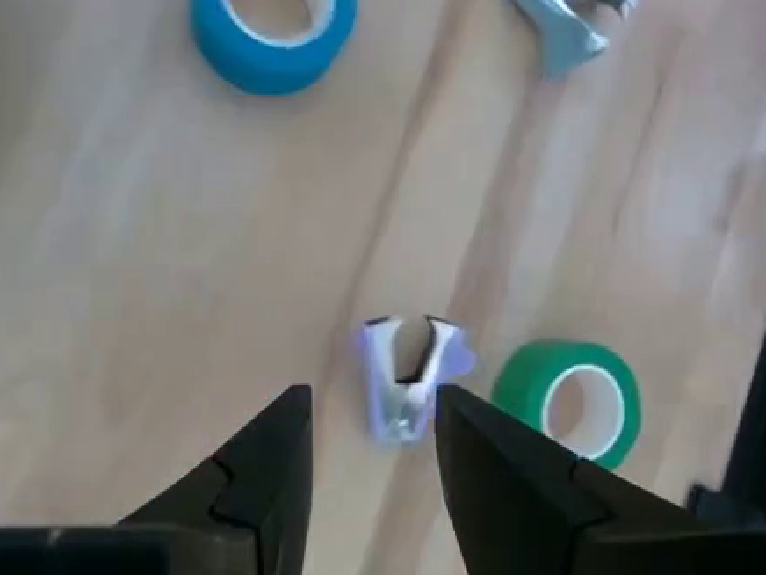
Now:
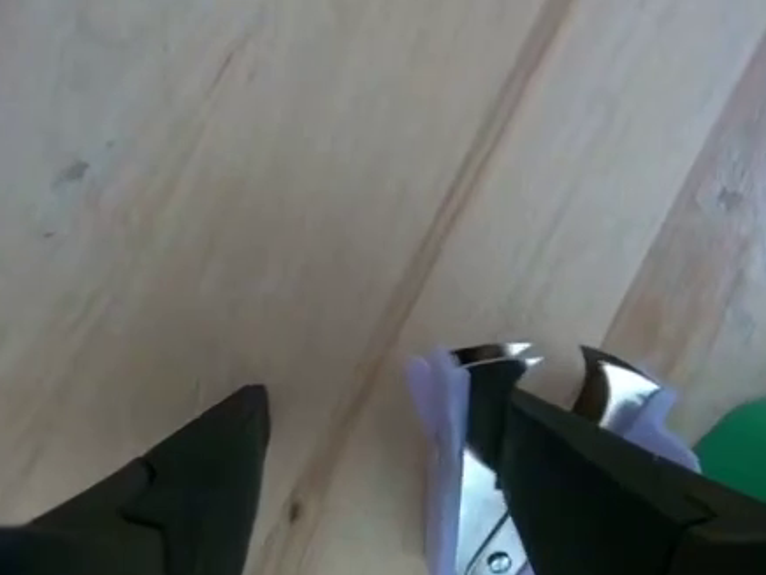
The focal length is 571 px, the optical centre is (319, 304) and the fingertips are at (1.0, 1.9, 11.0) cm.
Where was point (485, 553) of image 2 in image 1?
[397, 417]
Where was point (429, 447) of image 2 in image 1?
[363, 369]
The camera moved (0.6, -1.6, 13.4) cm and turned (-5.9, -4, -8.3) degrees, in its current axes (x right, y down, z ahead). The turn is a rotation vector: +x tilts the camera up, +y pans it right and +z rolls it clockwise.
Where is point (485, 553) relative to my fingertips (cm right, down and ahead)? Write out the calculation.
In image 1: (397, 417)
Lens distortion: small
With the camera's turn undone = (397, 417) rotated by (5.9, 4, 8.3) degrees = (423, 371)
Parallax in y = 371 - 553 = -182 px
Pixels from centre = 371 - 304 = 67 px
Depth = (focal length * move down - pixels from centre * move ahead) / parallax = (571 * (-1.6) - 67 * 13.4) / (-182) = (-913.6 - 897.8) / (-182) = -1811.4 / (-182) = 10.0 cm
Right of the camera = (x - centre x) * depth / focal length = (485 - 319) * 10.0 / 571 = 2.9 cm
Down from the camera = (y - centre y) * depth / focal length = (553 - 304) * 10.0 / 571 = 4.4 cm
Offset = (right, down, depth) - fingertips = (2.9, 4.4, 10.0) - (1.0, 1.9, 11.0) = (1.9, 2.5, -1.0) cm
Between the fingers? no
